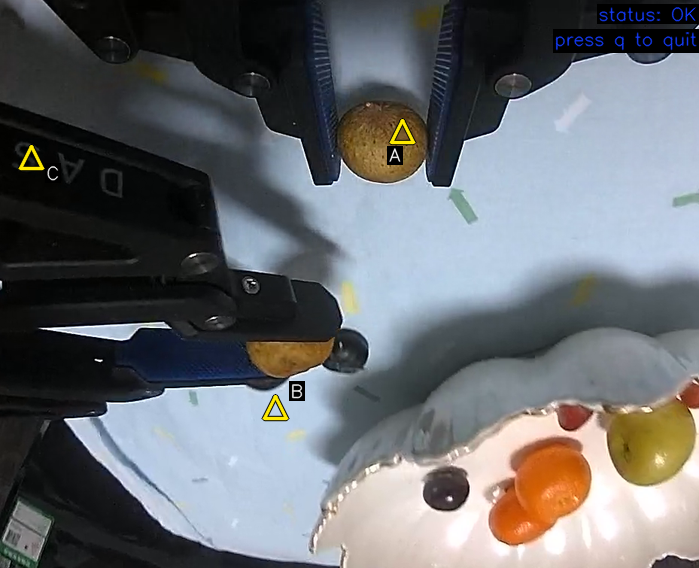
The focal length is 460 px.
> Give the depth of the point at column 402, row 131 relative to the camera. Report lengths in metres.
Roughly 0.114 m
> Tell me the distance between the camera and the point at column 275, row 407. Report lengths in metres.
Roughly 0.243 m
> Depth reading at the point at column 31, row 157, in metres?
Roughly 0.051 m
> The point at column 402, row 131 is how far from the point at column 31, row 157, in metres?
Roughly 0.088 m
